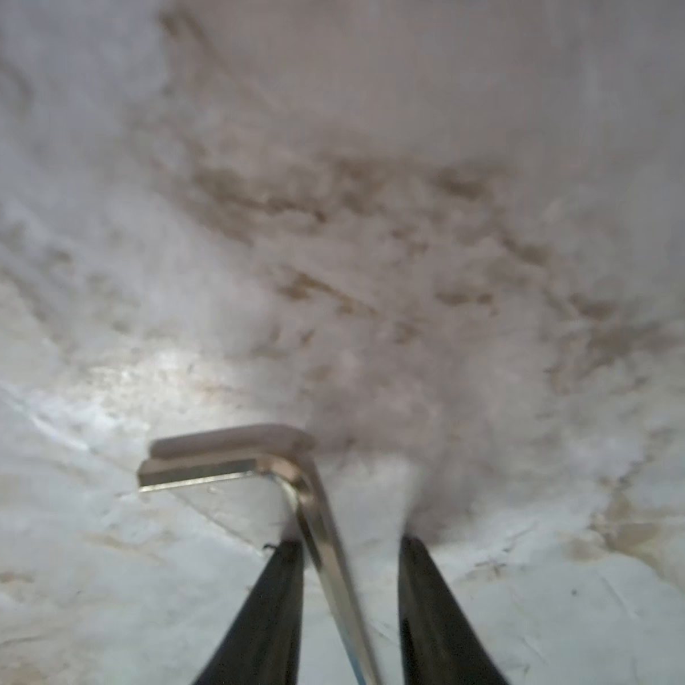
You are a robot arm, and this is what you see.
- the thin bare metal hex key at [309, 507] fingertip range (millimeters): 22
